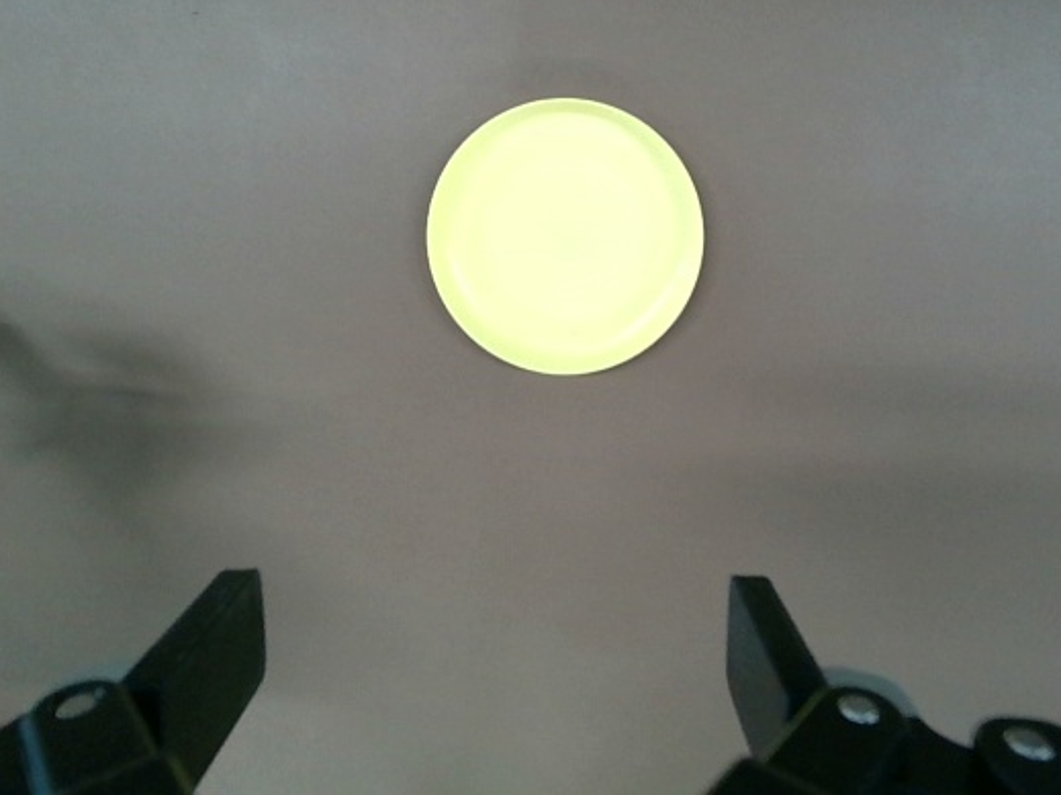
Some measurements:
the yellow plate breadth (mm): 185
